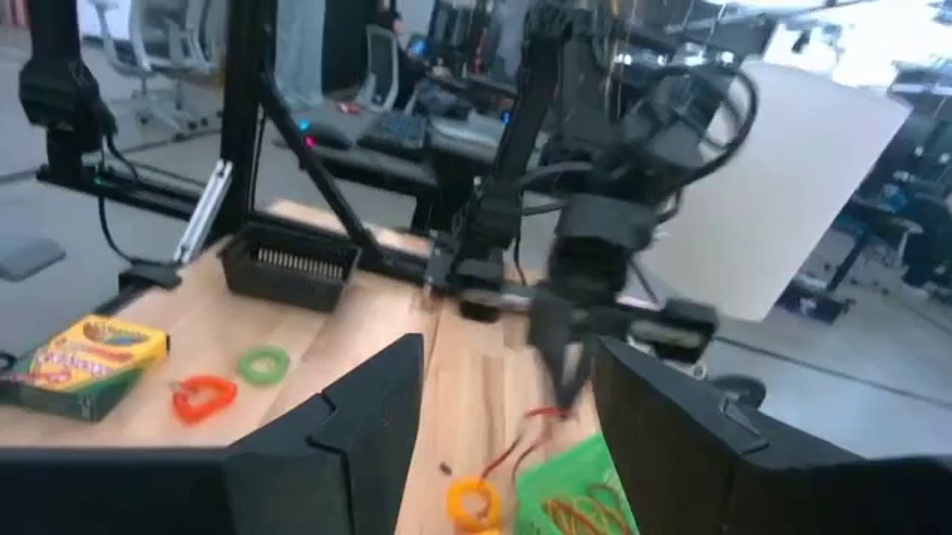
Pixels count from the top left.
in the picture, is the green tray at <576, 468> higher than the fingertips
No.

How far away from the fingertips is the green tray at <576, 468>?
38.0 centimeters.

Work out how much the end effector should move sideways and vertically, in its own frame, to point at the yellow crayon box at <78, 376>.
33.0 centimeters to the left / 16.0 centimeters down.

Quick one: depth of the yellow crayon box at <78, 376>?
38.6 centimeters.

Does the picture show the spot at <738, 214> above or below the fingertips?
Above.

